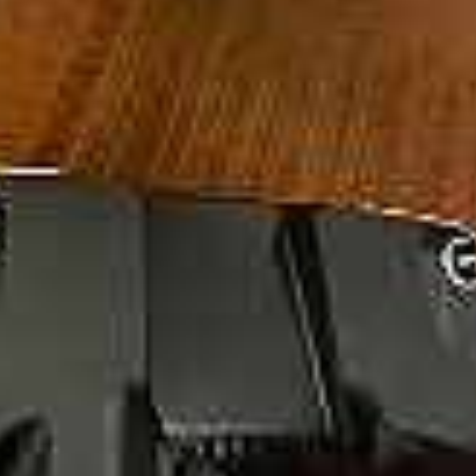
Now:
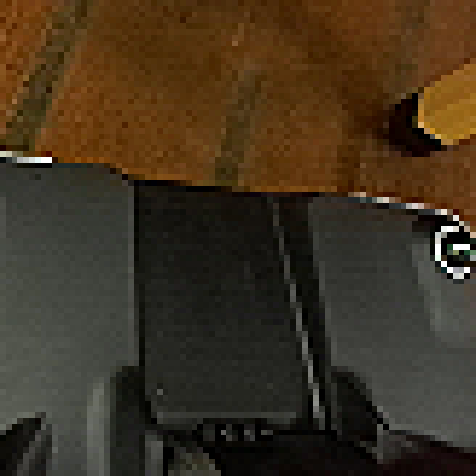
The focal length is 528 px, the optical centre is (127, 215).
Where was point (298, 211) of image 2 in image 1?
[304, 222]
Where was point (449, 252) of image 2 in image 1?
[460, 264]
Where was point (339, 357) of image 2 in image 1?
[351, 375]
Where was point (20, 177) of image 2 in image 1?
[28, 189]
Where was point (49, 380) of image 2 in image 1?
[60, 400]
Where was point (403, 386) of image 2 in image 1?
[415, 402]
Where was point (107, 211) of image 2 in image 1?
[117, 228]
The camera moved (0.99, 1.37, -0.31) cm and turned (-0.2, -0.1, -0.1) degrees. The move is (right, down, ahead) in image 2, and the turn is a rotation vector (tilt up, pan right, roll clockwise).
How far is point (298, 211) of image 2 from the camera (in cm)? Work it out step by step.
Same point in image 1: (304, 222)
Lens distortion: small
Without the rotation = (304, 222) rotated by (0.2, 0.1, 0.1) degrees = (305, 220)
Shift in y = 220 - 211 = 9 px, too small to triangulate
Depth ~ 55.3 cm
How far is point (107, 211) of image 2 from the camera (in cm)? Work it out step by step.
Same point in image 1: (117, 228)
Lens distortion: small
Without the rotation = (117, 228) rotated by (0.2, 0.1, 0.1) degrees = (118, 226)
Shift in y = 226 - 211 = 15 px
Pixels from centre = 226 - 215 = 11 px
Depth = (focal length * move down - pixels from centre * move ahead) / shift = (528 * 1.37 - 11 * (-0.31)) / 15 = (723.36 - (-3.41)) / 15 = 726.77 / 15 = 48.5 cm
